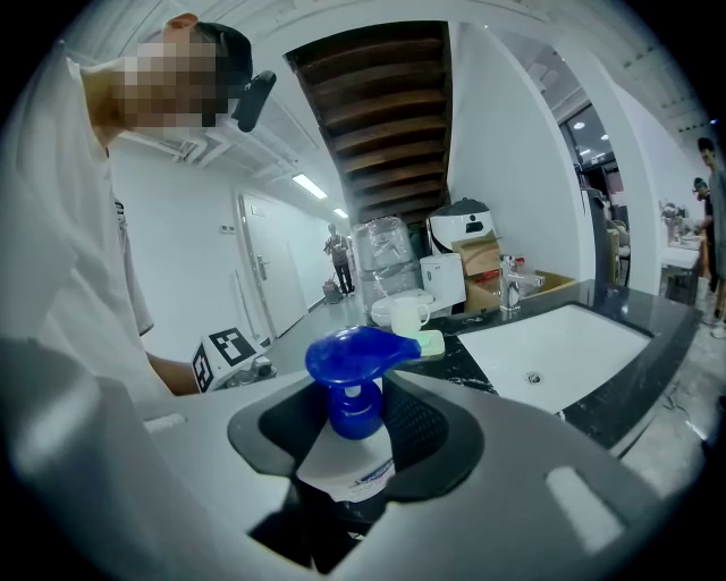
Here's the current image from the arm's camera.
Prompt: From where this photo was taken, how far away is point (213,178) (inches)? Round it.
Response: Point (213,178) appears at a camera distance of 55 in.

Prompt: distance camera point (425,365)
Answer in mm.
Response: In this image, the depth of point (425,365) is roughly 322 mm.

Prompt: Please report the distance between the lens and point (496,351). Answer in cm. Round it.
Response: The depth of point (496,351) is 30 cm.

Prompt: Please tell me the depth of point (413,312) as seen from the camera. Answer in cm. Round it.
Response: The depth of point (413,312) is 46 cm.

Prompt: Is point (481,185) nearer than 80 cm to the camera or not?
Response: No

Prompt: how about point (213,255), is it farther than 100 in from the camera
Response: No

